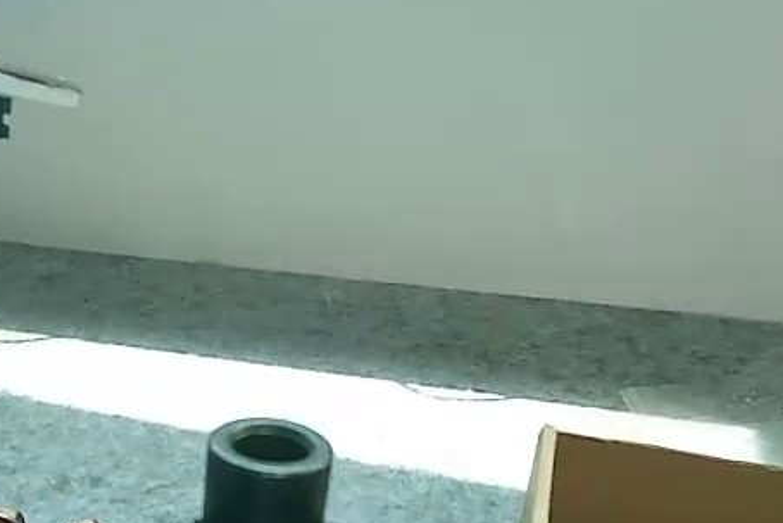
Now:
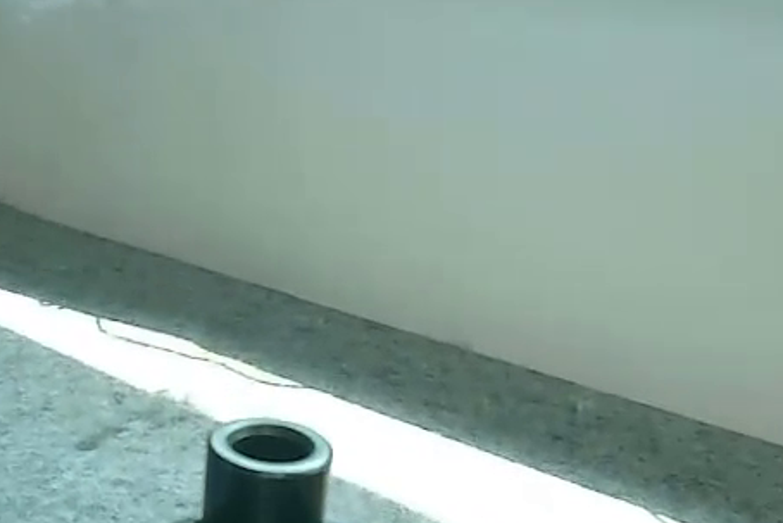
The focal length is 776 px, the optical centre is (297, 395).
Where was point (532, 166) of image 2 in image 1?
[232, 65]
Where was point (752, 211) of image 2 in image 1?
[439, 77]
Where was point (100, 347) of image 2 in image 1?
out of view
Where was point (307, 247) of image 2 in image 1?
[33, 190]
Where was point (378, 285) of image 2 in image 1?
[116, 217]
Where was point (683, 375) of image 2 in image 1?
[416, 248]
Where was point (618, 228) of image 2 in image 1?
[326, 116]
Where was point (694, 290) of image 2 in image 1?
[406, 165]
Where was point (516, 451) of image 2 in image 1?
[273, 354]
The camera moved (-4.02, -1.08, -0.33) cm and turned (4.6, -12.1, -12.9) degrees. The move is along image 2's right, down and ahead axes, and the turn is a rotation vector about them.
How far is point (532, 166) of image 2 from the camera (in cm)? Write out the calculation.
Match in image 1: (232, 65)
Lens distortion: small
Corrected for the turn = (232, 65) rotated by (-4.6, 12.1, 12.9) degrees = (462, 144)
Shift in x = 462 - 532 = -70 px
Pixels from centre = 462 - 297 = 165 px
Depth = (focal length × move right - pixels from centre × move ahead) / shift = (776 × (-4.02) - 165 × (-0.33)) / (-70) = (-3119.52 - (-54.45)) / (-70) = -3065.07 / (-70) = 43.8 cm
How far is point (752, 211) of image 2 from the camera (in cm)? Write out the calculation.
Match in image 1: (439, 77)
Lens distortion: small
Corrected for the turn = (439, 77) rotated by (-4.6, 12.1, 12.9) degrees = (676, 187)
Shift in x = 676 - 752 = -76 px
Pixels from centre = 676 - 297 = 379 px
Depth = (focal length × move right - pixels from centre × move ahead) / shift = (776 × (-4.02) - 379 × (-0.33)) / (-76) = (-3119.52 - (-125.07)) / (-76) = -2994.45 / (-76) = 39.4 cm
